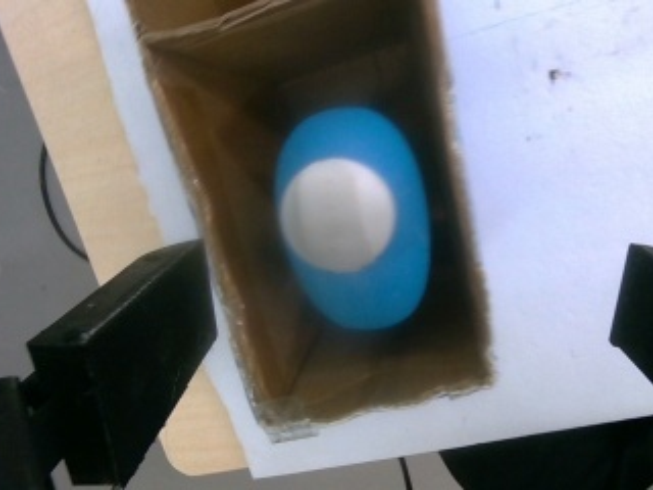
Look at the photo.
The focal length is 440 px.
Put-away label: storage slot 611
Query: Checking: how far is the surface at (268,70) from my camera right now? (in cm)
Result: Close to 24.4 cm.
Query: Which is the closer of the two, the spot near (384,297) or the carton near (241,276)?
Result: The spot near (384,297), I think.
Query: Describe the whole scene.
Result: A brown open cardboard box sits on a white sheet over a light wooden table, with a rounded blue object bearing a white circle inside it. Black gripper jaws show at the left and right edges. A grey floor and a dark cable are visible beyond the table.
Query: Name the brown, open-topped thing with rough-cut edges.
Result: A cardboard box
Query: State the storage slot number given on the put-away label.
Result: Slot 611
